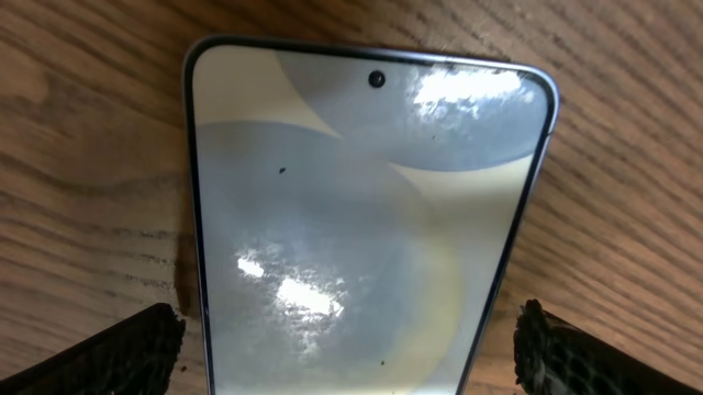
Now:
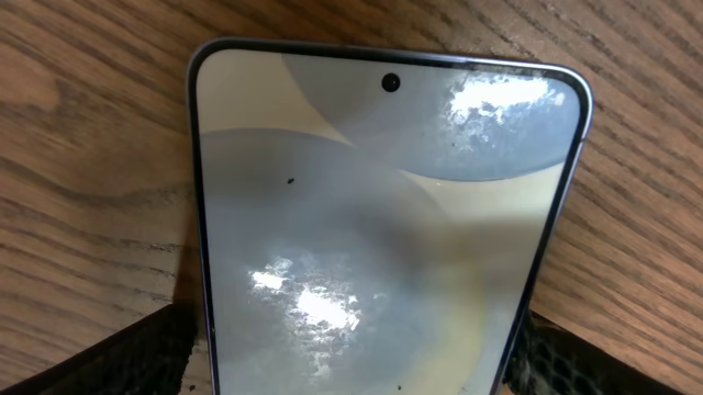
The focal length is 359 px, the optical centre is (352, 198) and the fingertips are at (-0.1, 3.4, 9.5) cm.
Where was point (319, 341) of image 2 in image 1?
[308, 321]
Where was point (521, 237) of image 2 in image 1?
[494, 223]
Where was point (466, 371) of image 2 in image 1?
[442, 343]
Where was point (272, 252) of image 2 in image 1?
[264, 238]
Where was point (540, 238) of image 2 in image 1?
[512, 223]
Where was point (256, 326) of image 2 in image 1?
[248, 307]
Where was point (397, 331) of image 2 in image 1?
[380, 310]
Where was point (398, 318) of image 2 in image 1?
[381, 298]
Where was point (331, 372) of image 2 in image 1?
[319, 349]
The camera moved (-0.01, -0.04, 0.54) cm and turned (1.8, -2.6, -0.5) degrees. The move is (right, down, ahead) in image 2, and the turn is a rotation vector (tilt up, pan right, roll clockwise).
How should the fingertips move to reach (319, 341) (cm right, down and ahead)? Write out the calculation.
Same point in image 1: (308, 321)
Lens distortion: small
Corrected for the turn = (308, 321) rotated by (-1.8, 2.6, 0.5) degrees = (323, 333)
Shift in y = 333 - 341 = -8 px, too small to triangulate
Estimated depth ≈ 8.8 cm
Right of the camera = (x - centre x) × depth / focal length = (319 - 352) × 8.8 / 359 = -0.8 cm
Down from the camera = (y - centre y) × depth / focal length = (341 - 198) × 8.8 / 359 = 3.5 cm
Offset = (right, down, depth) - fingertips = (-0.8, 3.5, 8.8) - (-0.1, 3.4, 9.5) = (-0.7, 0.1, -0.7) cm
Would closing now pinch that exact spot? yes
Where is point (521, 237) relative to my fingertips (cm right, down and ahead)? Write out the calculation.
Same point in image 1: (494, 223)
Lens distortion: small
Corrected for the turn = (494, 223) rotated by (-1.8, 2.6, 0.5) degrees = (513, 236)
Shift in x = 513 - 521 = -8 px, too small to triangulate
Estimated depth ≈ 7.8 cm
Right of the camera = (x - centre x) × depth / focal length = (521 - 352) × 7.8 / 359 = 3.7 cm
Down from the camera = (y - centre y) × depth / focal length = (237 - 198) × 7.8 / 359 = 0.8 cm
Offset = (right, down, depth) - fingertips = (3.7, 0.8, 7.8) - (-0.1, 3.4, 9.5) = (3.8, -2.6, -1.7) cm
Would closing now pinch that exact spot? no
